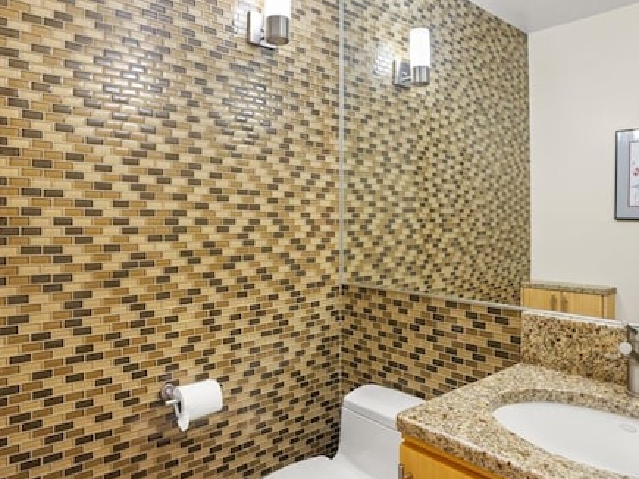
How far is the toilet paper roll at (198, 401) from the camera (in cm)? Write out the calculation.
Endpoints: (174, 411), (224, 397)
True size ≈ 15.4 cm
Size in the image = sqrt((224 - 174)^2 + (411 - 397)^2) = 52 px
Focal length ≈ 470 px
Distance = focal length * true size / size in the image = 470 * 15.4 / 52 = 139.2 cm
